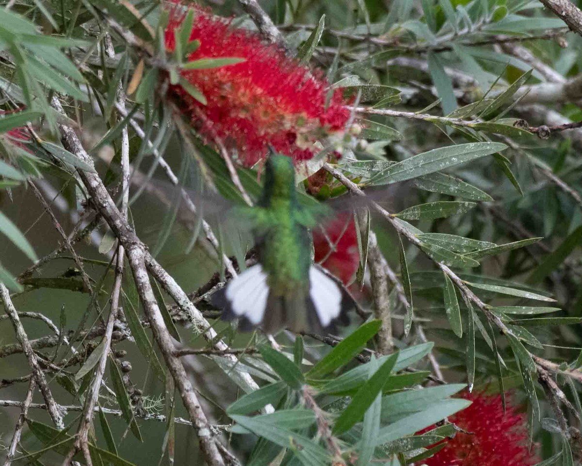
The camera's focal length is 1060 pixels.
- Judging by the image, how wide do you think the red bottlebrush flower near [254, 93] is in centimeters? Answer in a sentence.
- The span of the red bottlebrush flower near [254, 93] from edge to edge is 4.4 cm.
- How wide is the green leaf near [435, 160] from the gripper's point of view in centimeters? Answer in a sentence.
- Side to side, the width of the green leaf near [435, 160] is about 1.1 cm.
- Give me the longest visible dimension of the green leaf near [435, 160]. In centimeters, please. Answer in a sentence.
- End to end, the green leaf near [435, 160] spans about 7.0 cm.
